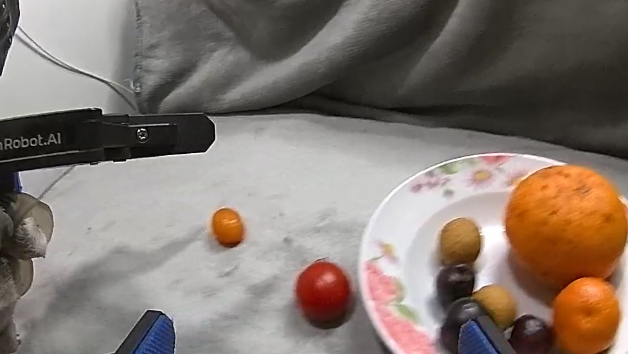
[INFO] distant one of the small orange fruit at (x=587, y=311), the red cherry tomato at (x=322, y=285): red cherry tomato
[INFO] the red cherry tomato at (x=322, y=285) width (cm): 2.9
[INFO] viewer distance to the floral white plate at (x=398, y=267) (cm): 20.9
